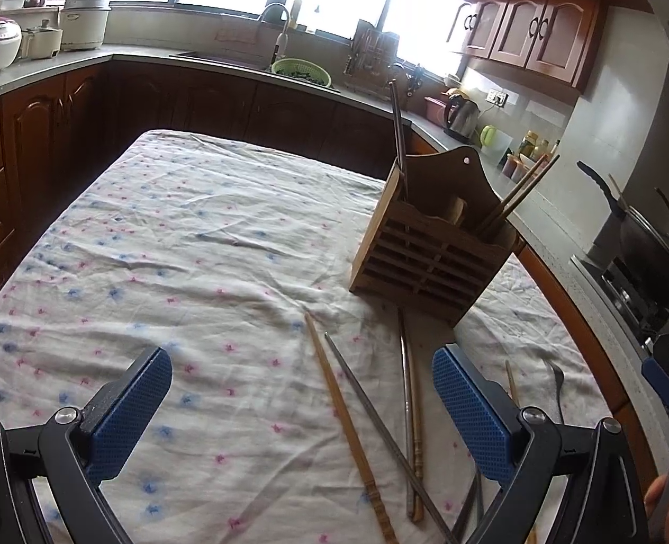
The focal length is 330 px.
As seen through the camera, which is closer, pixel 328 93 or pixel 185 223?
pixel 185 223

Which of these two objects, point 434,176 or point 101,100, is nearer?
point 434,176

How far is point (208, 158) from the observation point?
489mm

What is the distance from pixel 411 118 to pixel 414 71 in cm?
37.0

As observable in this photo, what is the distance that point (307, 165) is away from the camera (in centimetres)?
58.3

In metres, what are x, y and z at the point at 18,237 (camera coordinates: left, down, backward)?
(1.075, -0.102, -0.722)

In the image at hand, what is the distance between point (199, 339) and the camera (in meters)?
0.241

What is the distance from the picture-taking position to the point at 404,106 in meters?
1.656

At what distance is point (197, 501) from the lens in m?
0.149

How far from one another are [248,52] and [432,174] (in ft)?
5.619

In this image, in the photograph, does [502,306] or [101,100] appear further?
[101,100]

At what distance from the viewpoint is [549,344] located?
42.0 cm

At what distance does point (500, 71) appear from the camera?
1.340m

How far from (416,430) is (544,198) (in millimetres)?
1069

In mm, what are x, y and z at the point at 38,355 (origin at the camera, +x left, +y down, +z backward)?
(215, 67, -162)

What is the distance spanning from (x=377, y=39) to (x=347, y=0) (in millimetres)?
453

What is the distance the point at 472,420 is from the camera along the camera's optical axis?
0.284ft
